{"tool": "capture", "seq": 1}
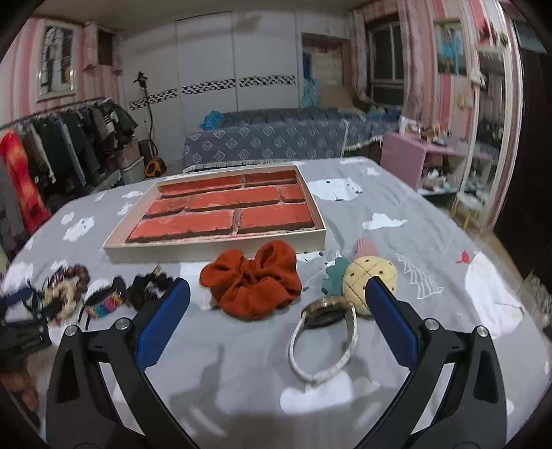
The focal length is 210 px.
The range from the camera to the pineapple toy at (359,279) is 0.181 m.
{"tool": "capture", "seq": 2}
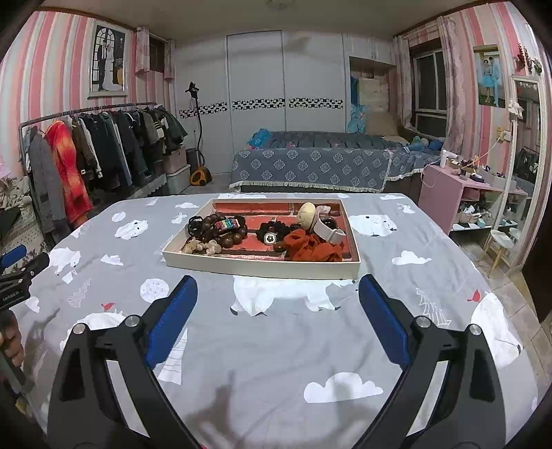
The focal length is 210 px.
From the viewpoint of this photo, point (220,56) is 2.713 m away.
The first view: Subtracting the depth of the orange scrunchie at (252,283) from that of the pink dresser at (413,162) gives 1.149 m.
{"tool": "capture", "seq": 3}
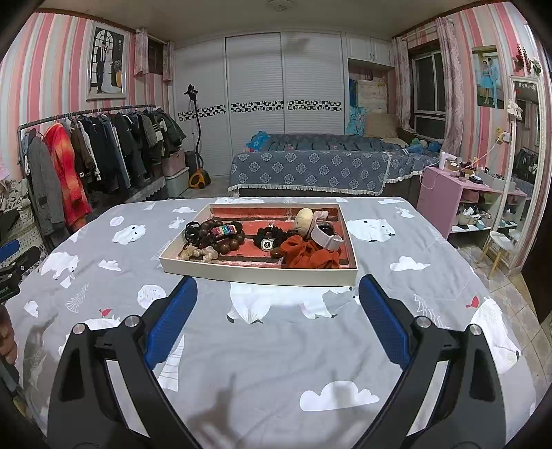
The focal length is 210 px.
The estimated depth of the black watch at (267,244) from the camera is 0.393 m.
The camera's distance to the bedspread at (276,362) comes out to 0.196 m.
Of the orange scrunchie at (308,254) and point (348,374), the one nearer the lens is point (348,374).
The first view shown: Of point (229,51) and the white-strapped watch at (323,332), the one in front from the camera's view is the white-strapped watch at (323,332).
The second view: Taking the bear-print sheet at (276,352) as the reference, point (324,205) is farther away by 0.297 m.
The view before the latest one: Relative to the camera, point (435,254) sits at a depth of 0.316 m.
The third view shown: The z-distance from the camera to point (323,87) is 2.942 m.
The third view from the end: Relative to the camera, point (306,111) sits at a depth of 2.927 m.
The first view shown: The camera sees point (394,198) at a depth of 0.358 m.
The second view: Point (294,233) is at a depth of 0.359 m.
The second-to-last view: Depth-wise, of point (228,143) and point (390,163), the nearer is point (390,163).
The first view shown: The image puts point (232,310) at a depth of 0.187 m.
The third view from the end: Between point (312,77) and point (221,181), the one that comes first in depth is point (221,181).
